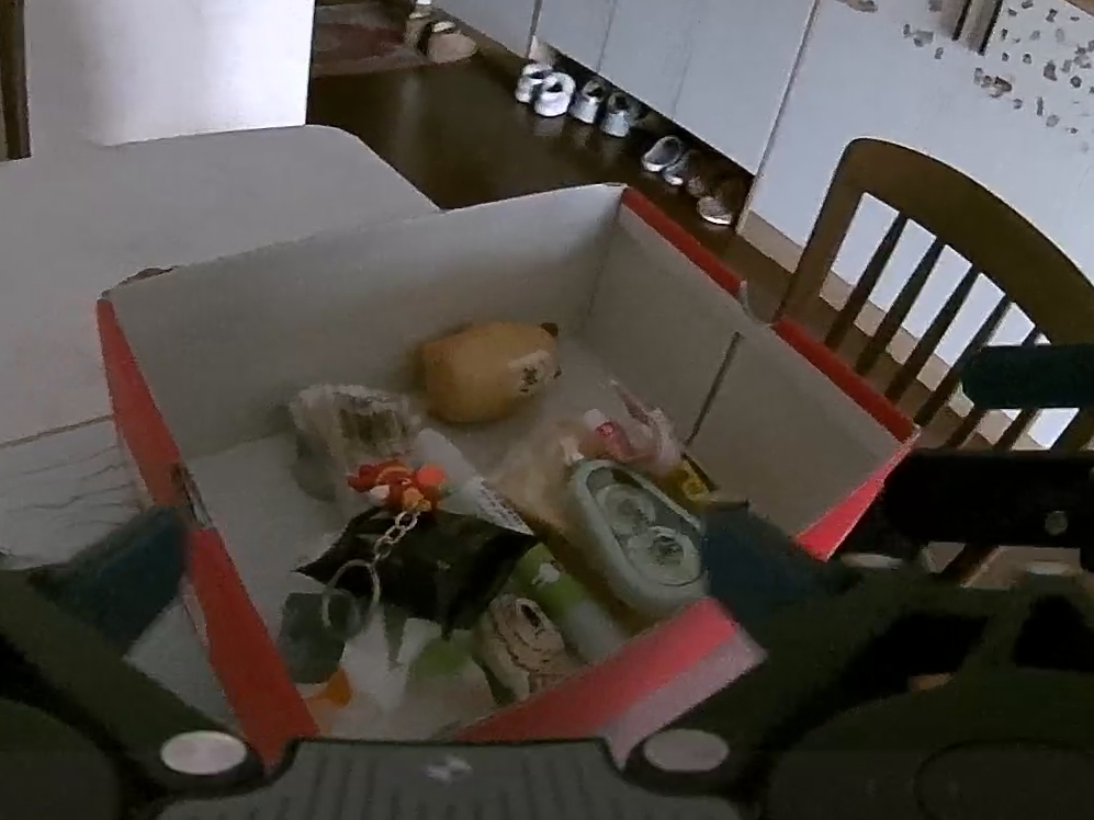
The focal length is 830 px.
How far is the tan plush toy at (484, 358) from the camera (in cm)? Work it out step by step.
True span ≈ 4.7 cm
Edges: (479, 324), (495, 421)
Span in the image = √((495 - 479)² + (421 - 324)²) = 98 px
Distance = focal length × true span / span in the image = 830 × 4.7 / 98 = 39.8 cm
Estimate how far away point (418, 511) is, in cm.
28.3
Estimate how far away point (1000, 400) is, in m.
0.179
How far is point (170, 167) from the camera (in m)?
0.581
